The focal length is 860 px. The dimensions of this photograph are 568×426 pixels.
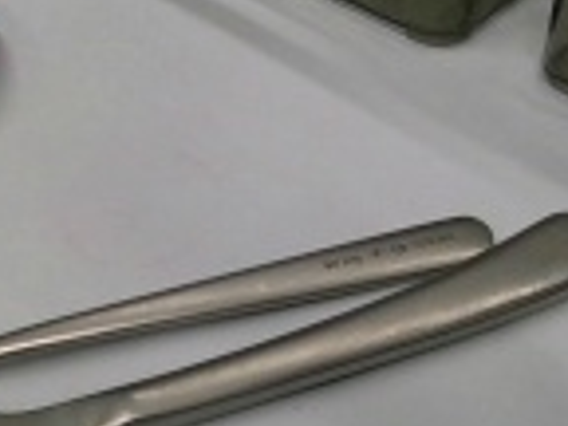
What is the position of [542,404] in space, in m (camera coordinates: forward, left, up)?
(0.162, -0.047, -0.036)

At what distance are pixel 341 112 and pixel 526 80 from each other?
0.048 meters

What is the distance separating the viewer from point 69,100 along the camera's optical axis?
0.234 metres

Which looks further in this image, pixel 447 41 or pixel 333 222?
pixel 447 41

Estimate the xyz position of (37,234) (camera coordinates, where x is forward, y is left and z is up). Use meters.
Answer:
(0.200, 0.059, -0.005)

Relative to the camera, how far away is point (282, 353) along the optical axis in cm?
17.0

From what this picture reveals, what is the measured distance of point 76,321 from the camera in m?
0.179

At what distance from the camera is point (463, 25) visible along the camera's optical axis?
0.238 m

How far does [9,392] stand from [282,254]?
65 mm

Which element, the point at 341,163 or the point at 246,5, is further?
the point at 246,5

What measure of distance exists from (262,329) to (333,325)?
15 millimetres

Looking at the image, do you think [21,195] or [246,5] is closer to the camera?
[21,195]

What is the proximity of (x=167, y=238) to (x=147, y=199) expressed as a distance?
14 millimetres

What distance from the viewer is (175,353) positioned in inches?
6.91

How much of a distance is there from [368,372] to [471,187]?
56 millimetres

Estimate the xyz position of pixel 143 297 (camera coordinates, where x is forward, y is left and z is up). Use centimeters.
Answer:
(18.3, 3.1, -1.8)

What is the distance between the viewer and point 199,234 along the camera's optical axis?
197 millimetres

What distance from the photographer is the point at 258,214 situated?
0.654ft

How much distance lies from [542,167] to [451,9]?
0.181 feet

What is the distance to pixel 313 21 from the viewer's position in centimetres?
25.1

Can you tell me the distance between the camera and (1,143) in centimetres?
22.3
